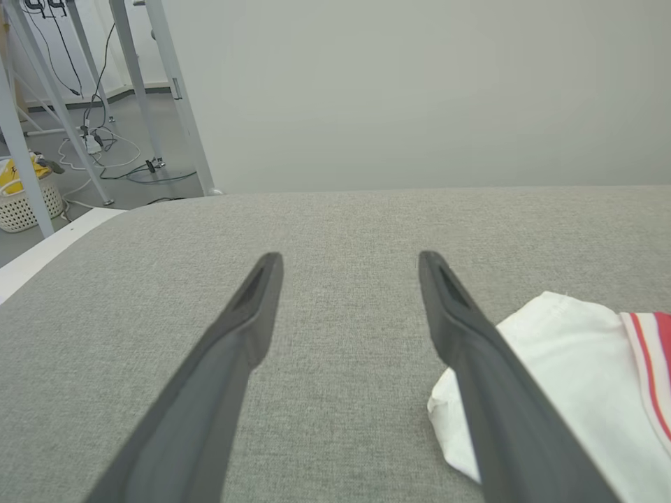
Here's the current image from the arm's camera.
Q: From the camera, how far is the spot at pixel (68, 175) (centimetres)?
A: Roughly 147.5cm.
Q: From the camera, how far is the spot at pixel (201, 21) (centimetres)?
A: Roughly 50.8cm.
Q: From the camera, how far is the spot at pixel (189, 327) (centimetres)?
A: Roughly 24.0cm.
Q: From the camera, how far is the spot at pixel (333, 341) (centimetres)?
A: Roughly 21.9cm.
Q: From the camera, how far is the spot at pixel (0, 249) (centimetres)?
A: Roughly 105.6cm.
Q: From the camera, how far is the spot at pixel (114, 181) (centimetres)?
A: Roughly 141.1cm.
